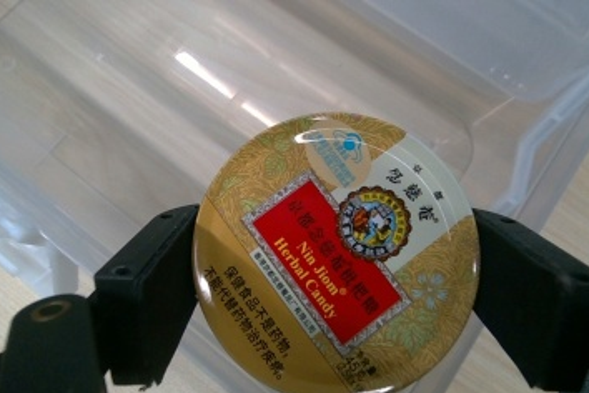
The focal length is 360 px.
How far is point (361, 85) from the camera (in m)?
0.236
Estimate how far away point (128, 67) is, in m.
0.237
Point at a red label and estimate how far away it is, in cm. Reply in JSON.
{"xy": [346, 287], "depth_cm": 7.3}
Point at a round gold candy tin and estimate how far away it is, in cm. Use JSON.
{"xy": [336, 237], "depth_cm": 7.4}
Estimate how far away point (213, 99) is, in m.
0.233
